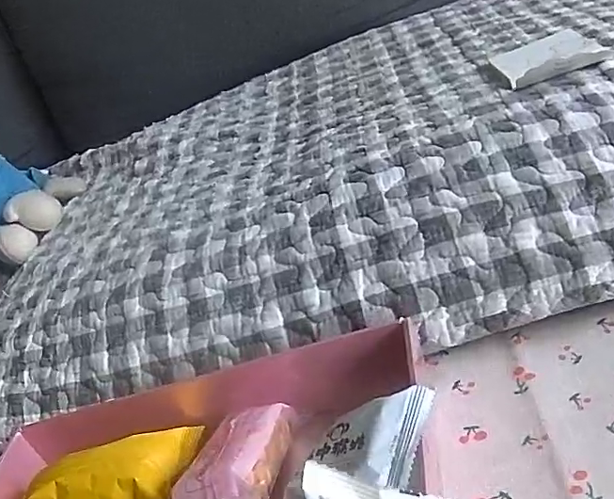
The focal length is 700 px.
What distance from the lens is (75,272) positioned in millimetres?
534

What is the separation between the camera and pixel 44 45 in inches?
34.34

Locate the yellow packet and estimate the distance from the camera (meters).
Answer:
(106, 490), 0.327 meters

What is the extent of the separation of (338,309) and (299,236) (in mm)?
60

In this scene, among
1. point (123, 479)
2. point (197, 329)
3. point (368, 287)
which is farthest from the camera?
point (197, 329)

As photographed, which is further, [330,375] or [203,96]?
[203,96]

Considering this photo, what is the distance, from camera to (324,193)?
44.8cm

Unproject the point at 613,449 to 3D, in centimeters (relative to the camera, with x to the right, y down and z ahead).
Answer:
(13.9, 8.3, 28.3)

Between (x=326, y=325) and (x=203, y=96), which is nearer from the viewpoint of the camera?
(x=326, y=325)

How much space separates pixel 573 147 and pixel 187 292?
25.4cm

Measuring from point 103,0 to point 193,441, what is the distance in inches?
26.27

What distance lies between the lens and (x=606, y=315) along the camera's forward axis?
0.36 m

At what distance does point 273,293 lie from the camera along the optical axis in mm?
416

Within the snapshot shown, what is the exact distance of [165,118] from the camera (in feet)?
2.81

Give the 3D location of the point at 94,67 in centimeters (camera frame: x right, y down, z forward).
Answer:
(-26.6, -24.1, 85.6)

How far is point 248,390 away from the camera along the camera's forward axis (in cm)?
37.2

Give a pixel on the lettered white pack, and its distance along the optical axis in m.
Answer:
(369, 442), 0.279 m

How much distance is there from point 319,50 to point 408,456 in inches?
24.52

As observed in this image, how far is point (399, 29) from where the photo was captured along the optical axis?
0.75 metres
